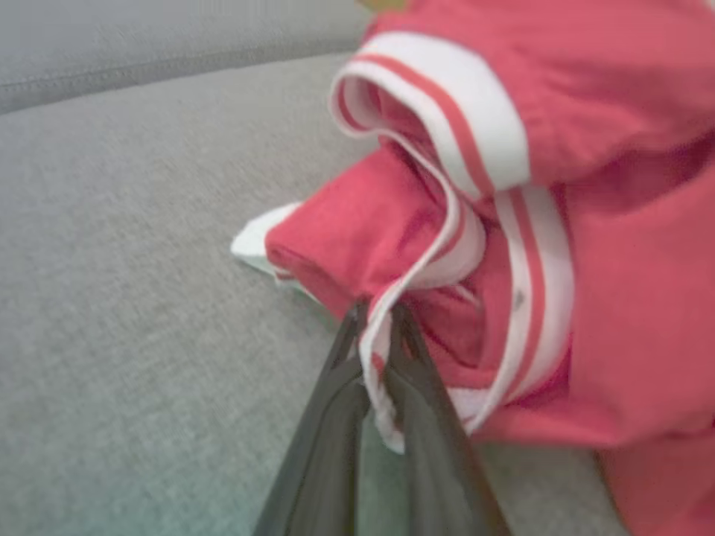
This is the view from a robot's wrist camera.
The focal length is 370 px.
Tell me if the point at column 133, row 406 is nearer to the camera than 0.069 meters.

no

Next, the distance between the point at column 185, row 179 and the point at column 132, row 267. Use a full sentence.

Going straight from the point at column 185, row 179 to the point at column 132, row 267 covers 0.056 meters.

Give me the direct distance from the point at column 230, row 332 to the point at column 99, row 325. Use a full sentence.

The point at column 99, row 325 lies at a distance from the point at column 230, row 332 of about 0.039 meters.

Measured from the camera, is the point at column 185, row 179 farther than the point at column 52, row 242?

yes

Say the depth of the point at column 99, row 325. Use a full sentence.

The camera's distance to the point at column 99, row 325 comes out to 0.114 meters.

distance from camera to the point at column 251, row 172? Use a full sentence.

The point at column 251, row 172 has a depth from the camera of 0.179 meters.

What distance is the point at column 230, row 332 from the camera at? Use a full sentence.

The estimated depth of the point at column 230, row 332 from the camera is 0.117 meters.

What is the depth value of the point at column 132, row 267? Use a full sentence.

Looking through the camera, the point at column 132, row 267 is about 0.131 meters away.

